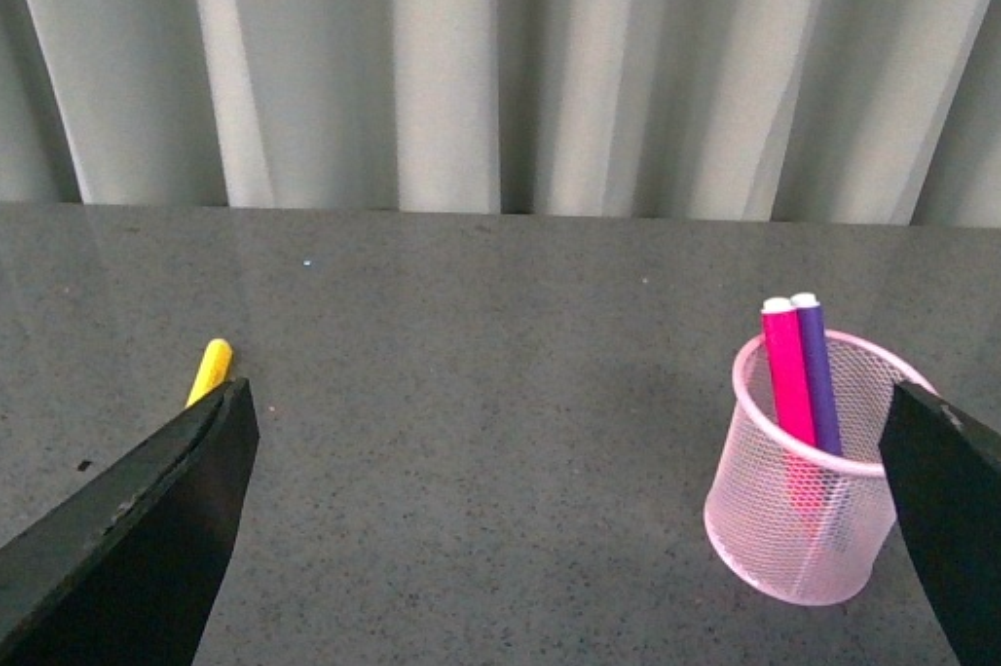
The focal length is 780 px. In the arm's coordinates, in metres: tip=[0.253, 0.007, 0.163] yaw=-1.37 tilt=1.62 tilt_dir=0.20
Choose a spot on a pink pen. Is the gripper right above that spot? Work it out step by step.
Pink pen: pixel (783, 339)
Going straight down, the gripper lands: below the picture
Error right in the picture ≈ 0.120 m
Error up in the picture ≈ 0.194 m
Picture right, in the arm's axes = (cos(yaw), sin(yaw)) = (cos(-1.37), sin(-1.37)) = (0.199, -0.980)
Picture up, in the arm's axes = (-sin(yaw), cos(yaw)) = (0.980, 0.199)
Move = error right × picture right + error up × picture up = 0.120 × (0.199, -0.980) + 0.194 × (0.980, 0.199) = (0.214, -0.079) m
Target = tip + move = (0.253, 0.007) + (0.214, -0.079) = (0.467, -0.072) m
Length of the move = √(0.214² + (-0.079)²) = 0.228 m
Lined up (within 0.02 m)? 0.228 ≥ 0.02, so no
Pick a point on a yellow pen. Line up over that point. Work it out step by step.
Yellow pen: pixel (215, 365)
Going straight down, the gripper lands: below the picture
Error right in the picture ≈ -0.167 m
Error up in the picture ≈ 0.302 m
Picture right, in the arm's axes = (cos(yaw), sin(yaw)) = (cos(-1.37), sin(-1.37)) = (0.199, -0.980)
Picture up, in the arm's axes = (-sin(yaw), cos(yaw)) = (0.980, 0.199)
Move = error right × picture right + error up × picture up = -0.167 × (0.199, -0.980) + 0.302 × (0.980, 0.199) = (0.263, 0.224) m
Target = tip + move = (0.253, 0.007) + (0.263, 0.224) = (0.516, 0.231) m
Length of the move = √(0.263² + 0.224²) = 0.345 m
Lined up to begin with (within 0.02 m)? 0.345 ≥ 0.02, so no
